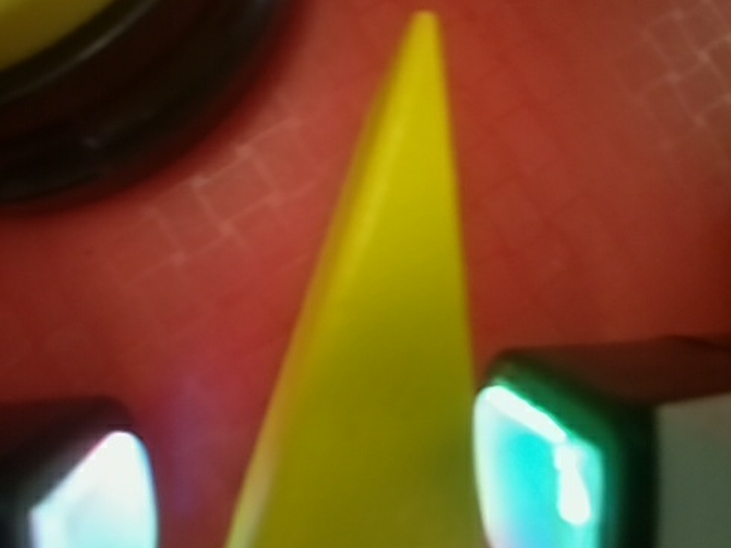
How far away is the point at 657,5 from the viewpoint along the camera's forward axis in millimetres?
83

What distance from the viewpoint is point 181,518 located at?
7.1 cm

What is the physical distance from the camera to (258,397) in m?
0.073

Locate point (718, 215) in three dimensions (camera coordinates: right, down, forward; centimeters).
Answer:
(5.9, -1.0, 8.4)

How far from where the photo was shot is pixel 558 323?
8.0 cm

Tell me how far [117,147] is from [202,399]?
38mm

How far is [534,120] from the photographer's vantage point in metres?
0.079

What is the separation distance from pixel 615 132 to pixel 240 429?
0.076 meters

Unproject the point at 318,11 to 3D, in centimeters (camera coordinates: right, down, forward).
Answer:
(-0.7, -4.1, 7.4)

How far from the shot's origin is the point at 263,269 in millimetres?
73

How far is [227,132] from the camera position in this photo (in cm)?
7.2

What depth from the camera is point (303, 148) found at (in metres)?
0.074

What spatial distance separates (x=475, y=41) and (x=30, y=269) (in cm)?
7.8

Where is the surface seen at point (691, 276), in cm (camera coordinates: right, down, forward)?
(5.4, 0.1, 8.3)

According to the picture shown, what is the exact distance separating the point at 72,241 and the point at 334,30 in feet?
0.169

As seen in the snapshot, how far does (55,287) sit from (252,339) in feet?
0.100

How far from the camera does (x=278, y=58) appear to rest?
0.073 meters

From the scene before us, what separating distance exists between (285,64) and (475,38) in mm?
31
